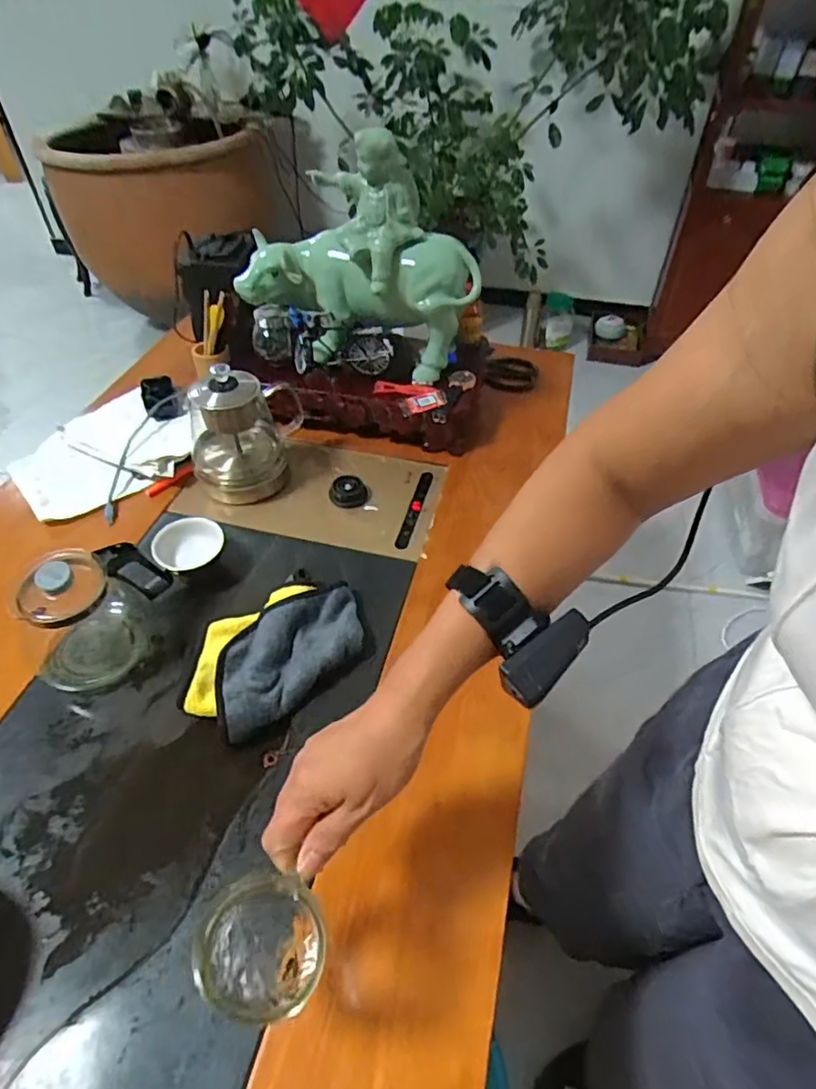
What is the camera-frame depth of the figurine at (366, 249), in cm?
82.2
